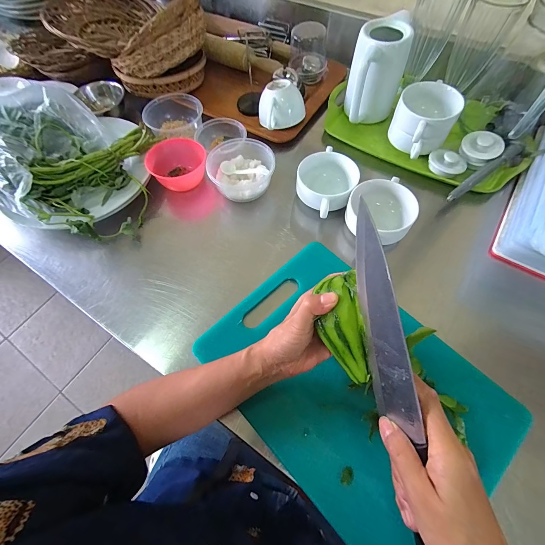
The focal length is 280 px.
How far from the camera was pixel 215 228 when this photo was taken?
52.1 centimetres

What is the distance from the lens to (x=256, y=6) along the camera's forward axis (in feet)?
2.291

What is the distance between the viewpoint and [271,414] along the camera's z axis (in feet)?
1.102

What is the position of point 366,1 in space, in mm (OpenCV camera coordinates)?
(201, -577, 592)

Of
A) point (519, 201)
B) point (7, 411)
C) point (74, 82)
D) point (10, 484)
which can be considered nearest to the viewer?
point (10, 484)

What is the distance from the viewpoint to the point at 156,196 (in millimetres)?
521

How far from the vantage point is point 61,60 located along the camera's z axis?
2.047 ft

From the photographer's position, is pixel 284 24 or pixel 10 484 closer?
pixel 10 484

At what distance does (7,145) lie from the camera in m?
0.446

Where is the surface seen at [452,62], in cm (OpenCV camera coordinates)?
(32.4, -37.9, 50.1)

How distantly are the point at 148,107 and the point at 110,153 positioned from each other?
0.472ft

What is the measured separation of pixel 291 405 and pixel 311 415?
26mm

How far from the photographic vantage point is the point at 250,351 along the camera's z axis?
0.311 metres

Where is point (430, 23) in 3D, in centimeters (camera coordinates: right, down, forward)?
(26.5, -41.9, 46.8)

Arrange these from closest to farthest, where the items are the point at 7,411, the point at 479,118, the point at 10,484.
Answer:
the point at 10,484 → the point at 479,118 → the point at 7,411

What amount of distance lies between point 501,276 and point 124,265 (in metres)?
0.664

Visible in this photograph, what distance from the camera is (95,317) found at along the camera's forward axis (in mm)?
411

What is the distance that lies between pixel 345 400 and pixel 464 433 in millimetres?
135

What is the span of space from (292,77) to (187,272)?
1.577 ft

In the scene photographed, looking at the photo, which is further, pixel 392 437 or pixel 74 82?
pixel 74 82

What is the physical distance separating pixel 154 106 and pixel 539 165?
69.9 cm

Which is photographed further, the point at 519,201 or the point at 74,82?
the point at 74,82

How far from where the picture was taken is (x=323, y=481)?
30.8cm
